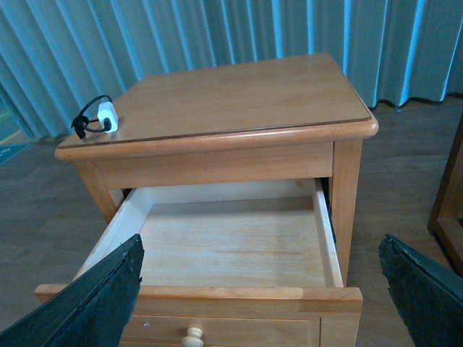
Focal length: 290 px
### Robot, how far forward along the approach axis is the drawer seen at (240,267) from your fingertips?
roughly 24 cm

